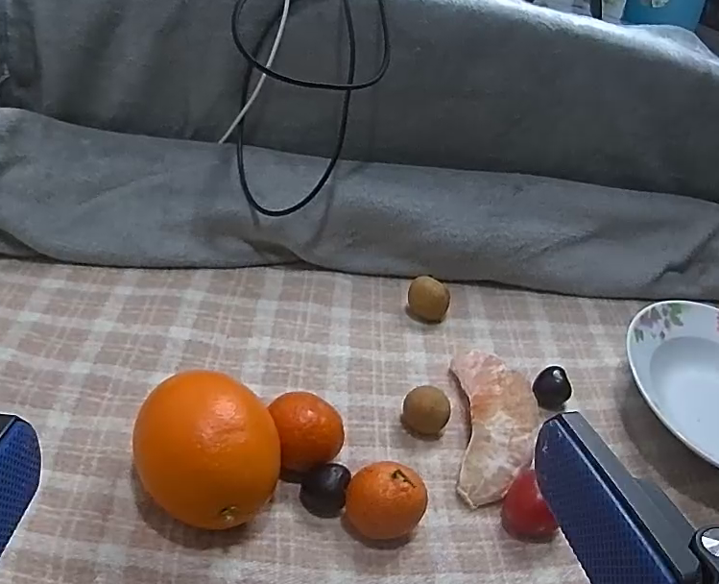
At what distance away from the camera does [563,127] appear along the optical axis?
1.429 ft

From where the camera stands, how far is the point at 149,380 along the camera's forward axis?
1.013 feet

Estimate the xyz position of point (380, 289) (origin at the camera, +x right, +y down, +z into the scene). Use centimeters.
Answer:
(1.5, -0.2, 41.8)

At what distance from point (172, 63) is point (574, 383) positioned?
1.159 ft

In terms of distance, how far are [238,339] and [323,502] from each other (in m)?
0.13

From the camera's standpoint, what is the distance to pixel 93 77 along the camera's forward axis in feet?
1.24

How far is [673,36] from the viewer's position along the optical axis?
470 millimetres

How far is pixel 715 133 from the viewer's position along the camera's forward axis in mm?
445

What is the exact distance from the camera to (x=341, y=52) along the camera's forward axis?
15.32 inches

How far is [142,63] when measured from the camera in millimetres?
380

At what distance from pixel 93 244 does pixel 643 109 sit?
0.44 metres

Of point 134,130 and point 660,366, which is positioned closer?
point 660,366

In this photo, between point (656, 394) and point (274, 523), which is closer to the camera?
point (274, 523)

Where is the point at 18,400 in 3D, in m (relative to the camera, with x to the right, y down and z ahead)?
(-0.179, 0.061, 0.274)

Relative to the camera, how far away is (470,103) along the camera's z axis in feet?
1.38

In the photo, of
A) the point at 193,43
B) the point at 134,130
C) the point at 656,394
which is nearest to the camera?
the point at 656,394

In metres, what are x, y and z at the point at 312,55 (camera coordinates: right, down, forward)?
(-0.031, -0.165, 0.389)

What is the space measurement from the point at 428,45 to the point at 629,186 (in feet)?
0.72

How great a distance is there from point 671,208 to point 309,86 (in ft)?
1.06

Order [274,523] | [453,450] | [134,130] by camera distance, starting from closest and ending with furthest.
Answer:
[274,523], [453,450], [134,130]

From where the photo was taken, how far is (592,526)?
0.290 feet

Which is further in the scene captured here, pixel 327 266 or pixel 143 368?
pixel 327 266

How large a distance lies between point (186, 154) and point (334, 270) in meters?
0.14
